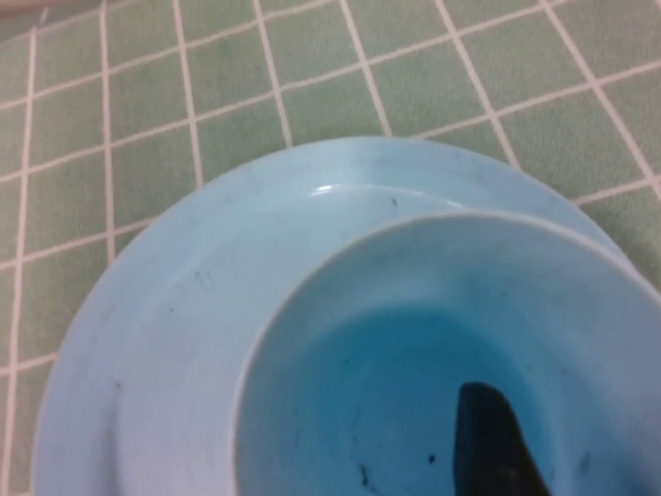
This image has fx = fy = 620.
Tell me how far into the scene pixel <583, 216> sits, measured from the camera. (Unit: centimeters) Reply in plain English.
Looking through the camera, pixel <583, 216> is about 20.7cm away.
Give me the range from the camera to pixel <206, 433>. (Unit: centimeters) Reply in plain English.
From the viewpoint of this photo, pixel <206, 433> is 21.0cm away.
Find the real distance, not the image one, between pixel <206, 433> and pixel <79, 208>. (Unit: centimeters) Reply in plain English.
The actual distance between pixel <206, 433> and pixel <79, 208> is close to 12.9cm.
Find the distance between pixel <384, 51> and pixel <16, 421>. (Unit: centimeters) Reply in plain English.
The straight-line distance between pixel <384, 51> and pixel <16, 421> is 21.8cm.
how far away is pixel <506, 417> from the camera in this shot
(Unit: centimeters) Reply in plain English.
The depth of pixel <506, 417> is 9.8cm.
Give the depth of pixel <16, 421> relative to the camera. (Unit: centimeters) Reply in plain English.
The estimated depth of pixel <16, 421> from the camera is 23.7cm.
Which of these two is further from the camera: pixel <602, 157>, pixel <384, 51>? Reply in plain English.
Of the two, pixel <602, 157> and pixel <384, 51>, the farther is pixel <384, 51>.
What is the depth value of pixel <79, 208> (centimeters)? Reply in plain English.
The depth of pixel <79, 208> is 28.2cm.
